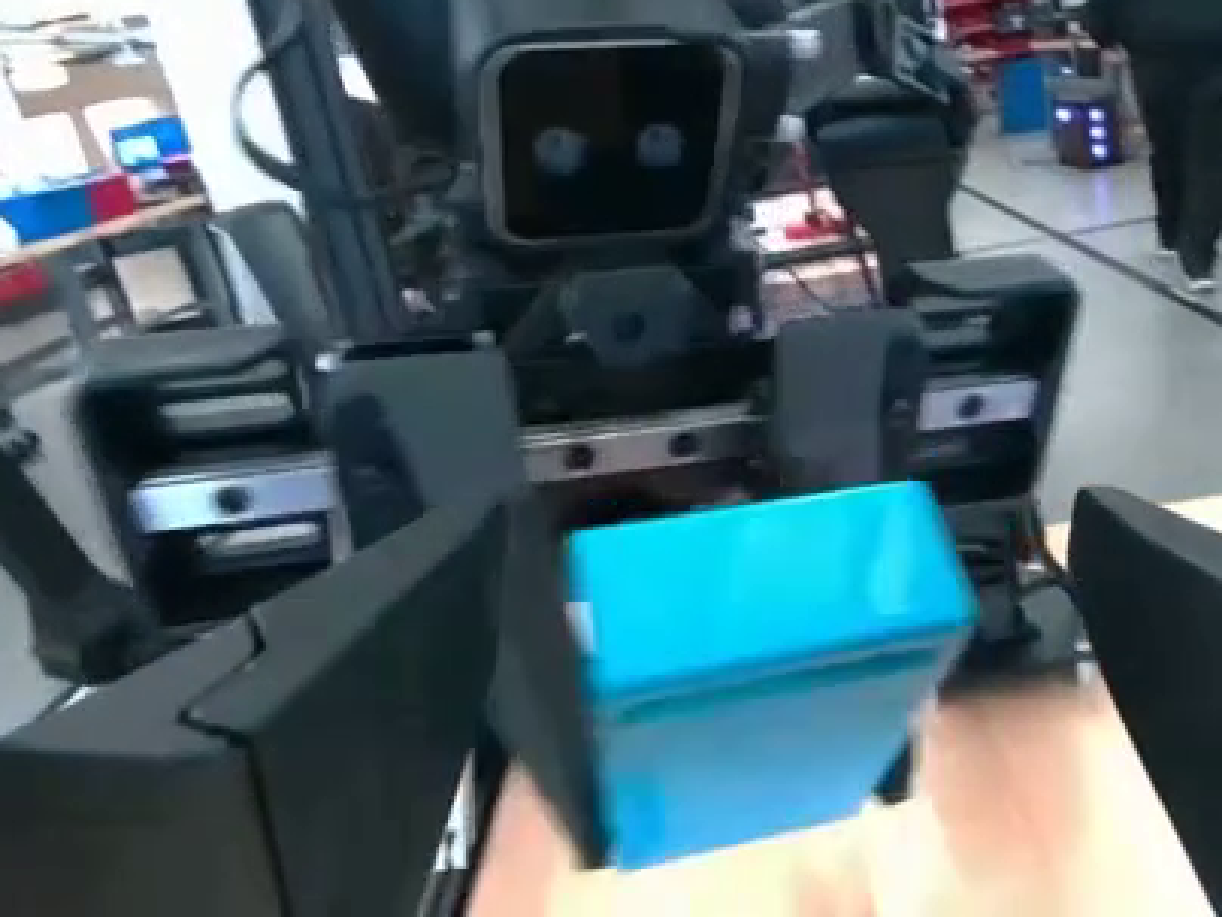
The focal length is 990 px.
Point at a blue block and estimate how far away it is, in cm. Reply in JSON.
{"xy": [778, 612], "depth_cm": 9.0}
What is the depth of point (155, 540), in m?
0.173
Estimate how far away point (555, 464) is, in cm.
18.7
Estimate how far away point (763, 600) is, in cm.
9.1
